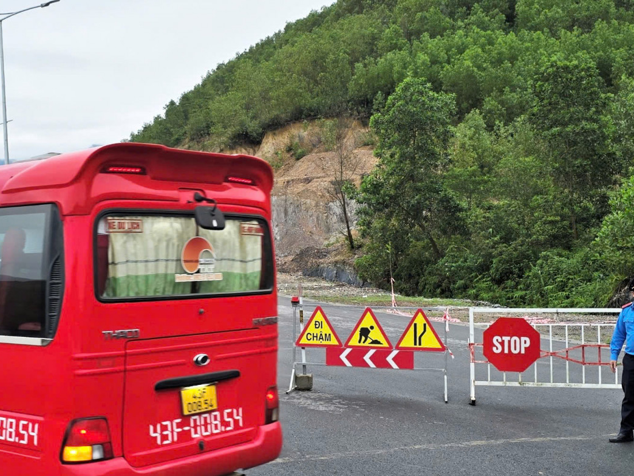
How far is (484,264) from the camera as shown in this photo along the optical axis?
38.9 metres

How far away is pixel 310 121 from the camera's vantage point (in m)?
70.7

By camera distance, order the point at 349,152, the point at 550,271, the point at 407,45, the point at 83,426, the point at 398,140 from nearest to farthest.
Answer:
the point at 83,426 → the point at 550,271 → the point at 398,140 → the point at 349,152 → the point at 407,45

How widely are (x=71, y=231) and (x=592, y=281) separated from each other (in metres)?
28.5

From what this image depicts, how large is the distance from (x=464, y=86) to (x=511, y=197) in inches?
1159

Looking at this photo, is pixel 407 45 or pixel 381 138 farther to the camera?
pixel 407 45

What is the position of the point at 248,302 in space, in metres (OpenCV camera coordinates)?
(-0.53, 0.49, 5.90)

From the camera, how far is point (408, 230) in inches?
1647

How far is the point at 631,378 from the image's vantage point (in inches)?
346

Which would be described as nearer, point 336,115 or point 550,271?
point 550,271

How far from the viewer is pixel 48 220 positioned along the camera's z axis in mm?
4788

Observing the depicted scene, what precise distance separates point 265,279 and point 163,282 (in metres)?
1.16

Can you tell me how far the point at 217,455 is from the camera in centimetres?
543

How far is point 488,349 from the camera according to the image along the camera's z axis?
35.0ft

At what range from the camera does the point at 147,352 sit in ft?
16.4

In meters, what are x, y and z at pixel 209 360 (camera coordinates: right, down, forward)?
(-0.77, 0.88, 5.47)

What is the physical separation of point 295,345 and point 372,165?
47.6 meters

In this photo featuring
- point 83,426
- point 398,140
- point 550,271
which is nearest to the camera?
point 83,426

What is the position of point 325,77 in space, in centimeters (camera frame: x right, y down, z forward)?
(66, -1541, 7561)

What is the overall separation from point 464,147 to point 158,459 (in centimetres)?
4356

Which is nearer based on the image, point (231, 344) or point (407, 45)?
point (231, 344)

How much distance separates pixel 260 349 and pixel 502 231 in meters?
33.9

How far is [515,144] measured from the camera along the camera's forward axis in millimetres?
44215
